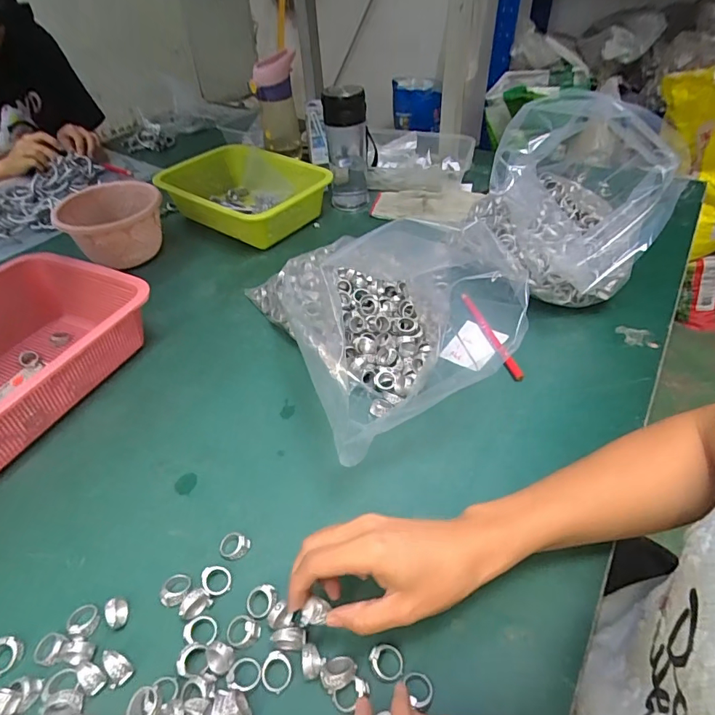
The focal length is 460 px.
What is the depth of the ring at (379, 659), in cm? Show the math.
Opposite edges: (386, 643), (386, 682)
Actual span ≈ 2.7 cm
Apparent span = 682 − 643 = 39 px
Depth = focal length × actual span / apparent span = 460 × 2.7 / 39 = 31.8 cm
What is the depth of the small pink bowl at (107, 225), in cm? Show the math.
Opposite edges: (52, 223), (161, 223)
Actual span ≈ 16.8 cm
Apparent span = 161 − 52 = 109 px
Depth = focal length × actual span / apparent span = 460 × 16.8 / 109 = 70.9 cm
